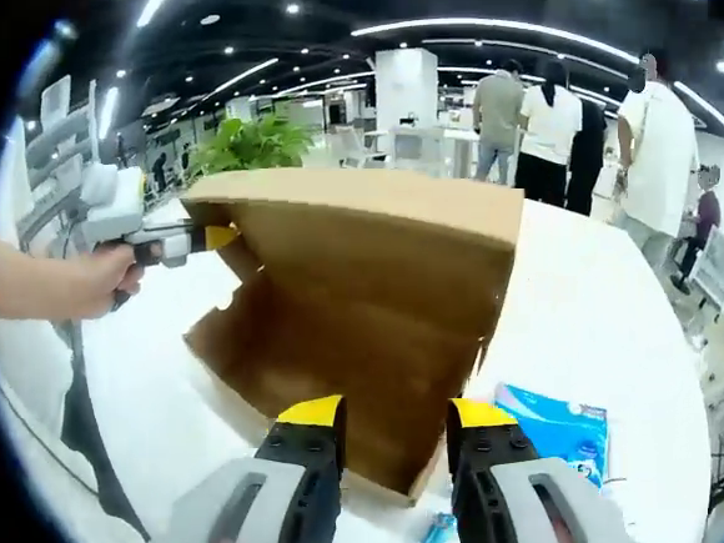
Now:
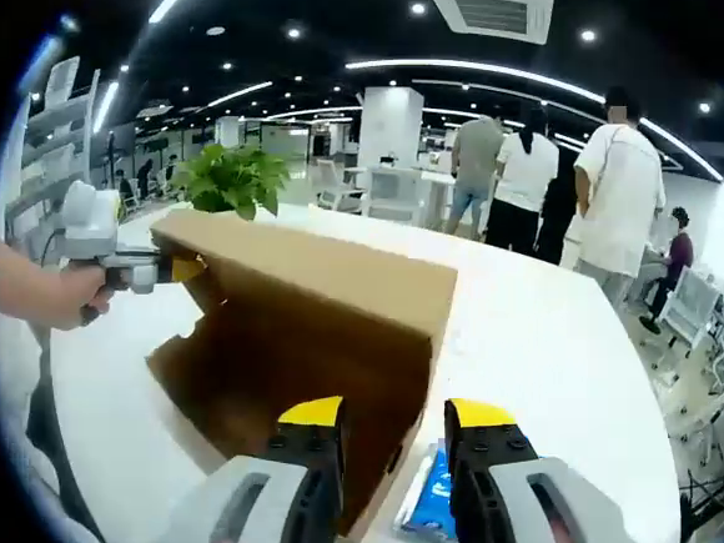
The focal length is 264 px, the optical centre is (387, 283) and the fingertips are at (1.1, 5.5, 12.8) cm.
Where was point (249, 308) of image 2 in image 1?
[288, 272]
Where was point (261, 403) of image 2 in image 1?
[306, 363]
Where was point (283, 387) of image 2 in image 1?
[329, 348]
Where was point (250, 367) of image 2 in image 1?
[293, 329]
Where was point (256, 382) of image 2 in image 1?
[300, 345]
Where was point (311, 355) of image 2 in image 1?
[357, 311]
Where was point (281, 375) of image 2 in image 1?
[326, 334]
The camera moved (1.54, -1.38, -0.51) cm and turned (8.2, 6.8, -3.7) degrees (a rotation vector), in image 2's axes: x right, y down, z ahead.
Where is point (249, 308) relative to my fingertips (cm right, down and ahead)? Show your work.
Same point in image 1: (288, 272)
Lens distortion: too large to triangulate
Depth ≈ 30.2 cm
Right of the camera ≈ -17.7 cm
Down from the camera ≈ 3.3 cm
From the fingertips = (right, down, depth) − fingertips = (-17.7, 3.3, 30.2) − (1.1, 5.5, 12.8) = (-18.8, -2.2, 17.4) cm
Would the fingertips close on that exact spot? no
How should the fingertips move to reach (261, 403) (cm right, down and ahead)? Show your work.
Same point in image 1: (306, 363)
Lens distortion: too large to triangulate
Depth ≈ 26.8 cm
Right of the camera ≈ -15.2 cm
Down from the camera ≈ 14.6 cm
From the fingertips = (right, down, depth) − fingertips = (-15.2, 14.6, 26.8) − (1.1, 5.5, 12.8) = (-16.3, 9.1, 14.0) cm
Would the fingertips close on that exact spot? no
